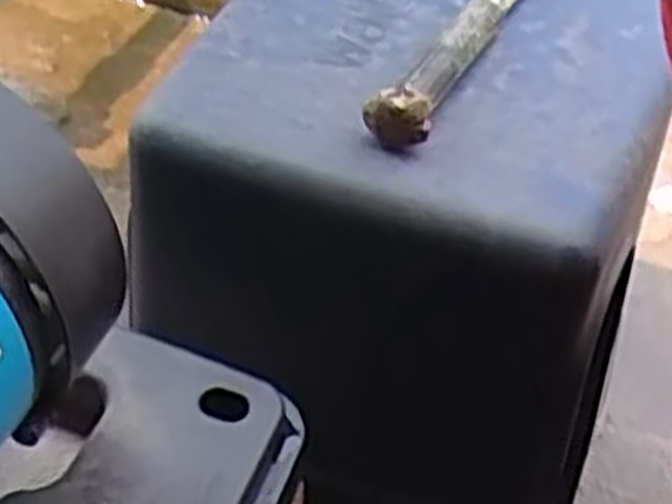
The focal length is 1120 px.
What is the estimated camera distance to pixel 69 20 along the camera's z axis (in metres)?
1.060

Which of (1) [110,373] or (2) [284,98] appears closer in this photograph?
(1) [110,373]

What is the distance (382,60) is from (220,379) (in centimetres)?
15.2

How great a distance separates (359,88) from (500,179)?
83 millimetres

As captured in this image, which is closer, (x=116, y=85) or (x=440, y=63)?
(x=440, y=63)

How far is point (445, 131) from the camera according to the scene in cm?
42.0

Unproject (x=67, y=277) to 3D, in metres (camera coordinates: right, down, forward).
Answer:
(-0.076, 0.007, 0.315)

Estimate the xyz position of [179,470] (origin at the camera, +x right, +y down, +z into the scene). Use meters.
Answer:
(-0.052, 0.072, 0.369)

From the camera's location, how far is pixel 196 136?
1.385 ft

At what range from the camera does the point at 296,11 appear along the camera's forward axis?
0.486m

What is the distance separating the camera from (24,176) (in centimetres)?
30.3

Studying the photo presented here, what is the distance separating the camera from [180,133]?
1.391 ft

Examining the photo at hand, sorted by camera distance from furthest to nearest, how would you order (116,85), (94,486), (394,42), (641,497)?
(116,85), (641,497), (394,42), (94,486)

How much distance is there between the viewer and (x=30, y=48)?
3.432 feet

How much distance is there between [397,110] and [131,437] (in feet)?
0.489

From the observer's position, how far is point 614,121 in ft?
1.425

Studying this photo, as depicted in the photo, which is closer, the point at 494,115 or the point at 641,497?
the point at 494,115

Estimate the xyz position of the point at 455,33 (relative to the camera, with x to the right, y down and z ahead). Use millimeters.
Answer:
(47, -86, 443)

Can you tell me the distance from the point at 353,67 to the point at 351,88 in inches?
0.57

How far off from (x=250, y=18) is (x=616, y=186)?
178mm

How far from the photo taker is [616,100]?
0.448 m

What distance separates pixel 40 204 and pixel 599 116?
0.747 ft

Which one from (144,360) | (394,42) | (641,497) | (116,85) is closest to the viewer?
(144,360)
